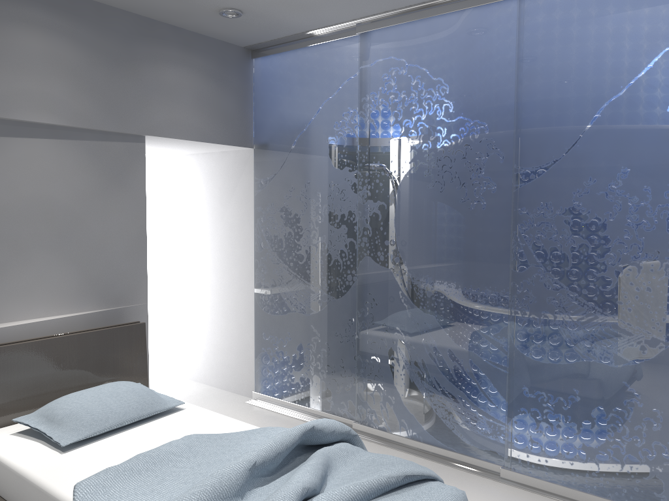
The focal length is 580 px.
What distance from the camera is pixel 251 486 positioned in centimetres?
219

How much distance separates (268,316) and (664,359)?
8.88 feet

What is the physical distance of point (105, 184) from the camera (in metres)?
3.57

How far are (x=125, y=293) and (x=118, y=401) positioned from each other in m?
0.94

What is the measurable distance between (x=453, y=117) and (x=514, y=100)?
38cm

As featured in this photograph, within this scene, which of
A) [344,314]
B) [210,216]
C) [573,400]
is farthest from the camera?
[210,216]

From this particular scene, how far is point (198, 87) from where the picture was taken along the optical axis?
4.06 m

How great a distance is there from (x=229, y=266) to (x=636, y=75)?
3.20 meters

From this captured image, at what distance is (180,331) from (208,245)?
2.94ft

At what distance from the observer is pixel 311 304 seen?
4.19 m

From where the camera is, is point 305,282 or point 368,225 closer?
point 368,225

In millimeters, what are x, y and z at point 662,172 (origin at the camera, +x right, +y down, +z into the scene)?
(1533, -365, 2710)

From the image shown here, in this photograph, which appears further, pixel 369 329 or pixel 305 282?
pixel 305 282

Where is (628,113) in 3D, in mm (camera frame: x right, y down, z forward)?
(1414, -658, 2784)

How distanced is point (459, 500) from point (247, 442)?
0.99 meters

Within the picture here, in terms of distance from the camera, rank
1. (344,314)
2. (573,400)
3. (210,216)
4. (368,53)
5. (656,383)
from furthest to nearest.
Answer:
(210,216) → (344,314) → (368,53) → (573,400) → (656,383)

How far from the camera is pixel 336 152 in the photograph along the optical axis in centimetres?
398

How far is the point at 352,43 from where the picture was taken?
151 inches

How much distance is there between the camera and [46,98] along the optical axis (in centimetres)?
322

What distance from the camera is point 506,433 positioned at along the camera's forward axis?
326cm

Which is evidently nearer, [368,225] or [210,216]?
[368,225]

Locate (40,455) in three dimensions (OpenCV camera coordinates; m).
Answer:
(-1.31, 0.92, 2.58)

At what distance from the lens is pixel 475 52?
3.28m
